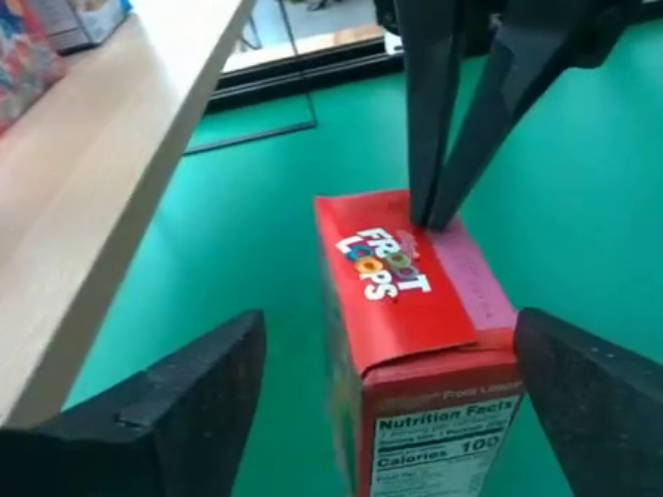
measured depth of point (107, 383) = 285mm
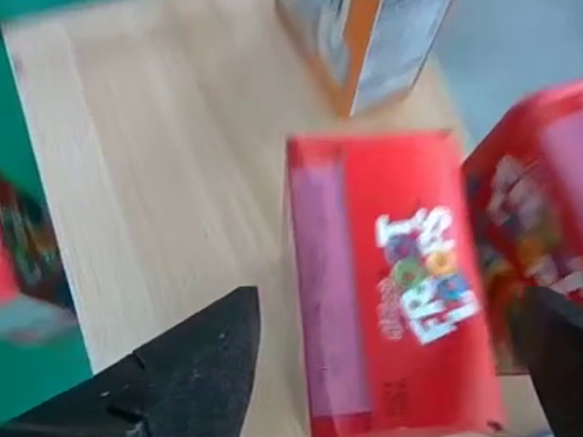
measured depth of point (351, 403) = 106mm
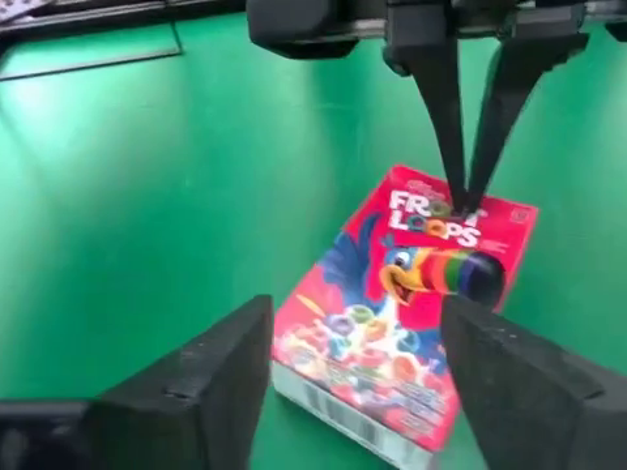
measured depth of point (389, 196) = 195mm
